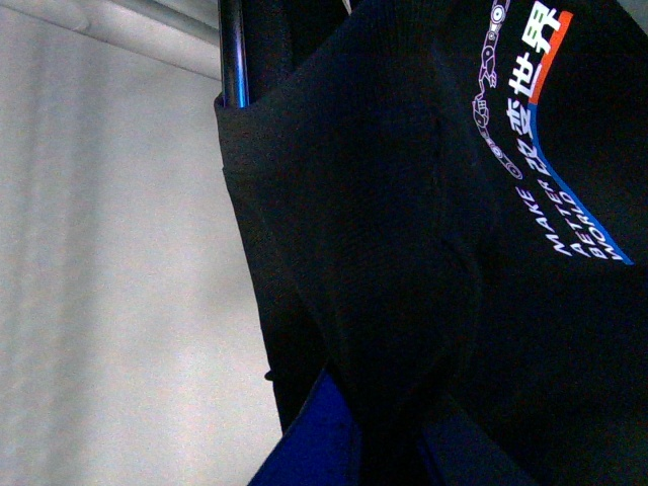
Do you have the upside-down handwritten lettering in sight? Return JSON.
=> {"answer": false}
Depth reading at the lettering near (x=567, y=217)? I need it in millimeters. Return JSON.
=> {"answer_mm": 279}
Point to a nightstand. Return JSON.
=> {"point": null}
